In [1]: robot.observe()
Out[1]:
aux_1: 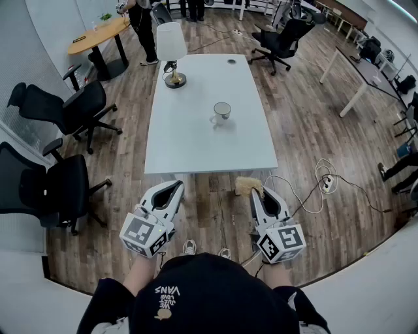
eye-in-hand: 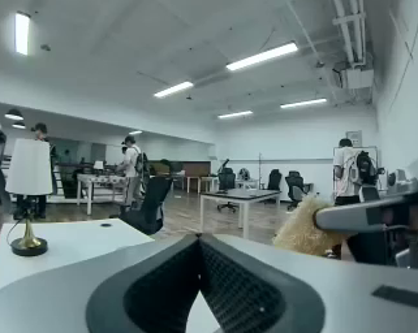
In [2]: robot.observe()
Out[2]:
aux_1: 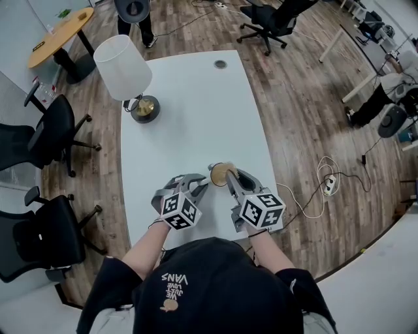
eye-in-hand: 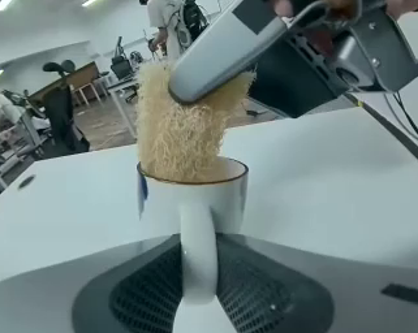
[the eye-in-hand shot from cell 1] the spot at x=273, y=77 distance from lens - 4.47 m
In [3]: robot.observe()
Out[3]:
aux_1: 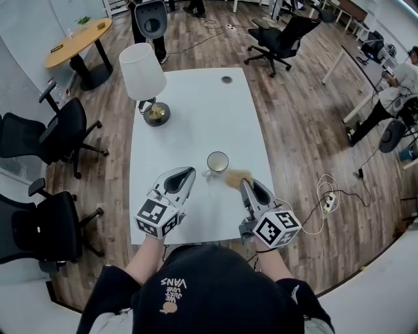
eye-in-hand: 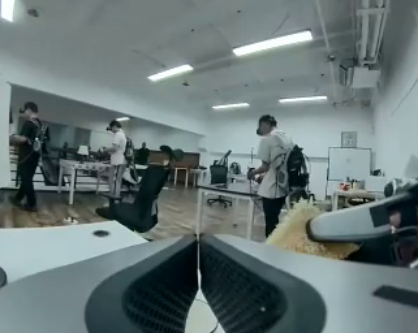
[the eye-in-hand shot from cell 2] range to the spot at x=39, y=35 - 3.19 m
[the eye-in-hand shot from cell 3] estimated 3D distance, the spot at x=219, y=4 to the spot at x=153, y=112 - 3.78 m
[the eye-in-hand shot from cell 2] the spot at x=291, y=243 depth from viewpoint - 0.18 m
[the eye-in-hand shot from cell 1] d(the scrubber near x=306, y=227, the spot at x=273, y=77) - 5.05 m
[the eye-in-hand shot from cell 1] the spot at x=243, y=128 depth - 6.51 m
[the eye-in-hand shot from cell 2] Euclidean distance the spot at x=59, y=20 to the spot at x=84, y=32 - 0.84 m
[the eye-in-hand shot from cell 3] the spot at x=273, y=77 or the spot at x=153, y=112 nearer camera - the spot at x=273, y=77
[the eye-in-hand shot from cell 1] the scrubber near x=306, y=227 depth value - 0.23 m
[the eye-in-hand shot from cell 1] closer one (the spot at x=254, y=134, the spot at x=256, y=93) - the spot at x=256, y=93
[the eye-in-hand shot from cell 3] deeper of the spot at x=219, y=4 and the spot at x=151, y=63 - the spot at x=151, y=63
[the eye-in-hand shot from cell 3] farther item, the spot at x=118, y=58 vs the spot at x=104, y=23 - the spot at x=118, y=58
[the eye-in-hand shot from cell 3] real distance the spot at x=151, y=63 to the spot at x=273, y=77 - 3.23 m
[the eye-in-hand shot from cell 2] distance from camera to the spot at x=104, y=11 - 4.00 m
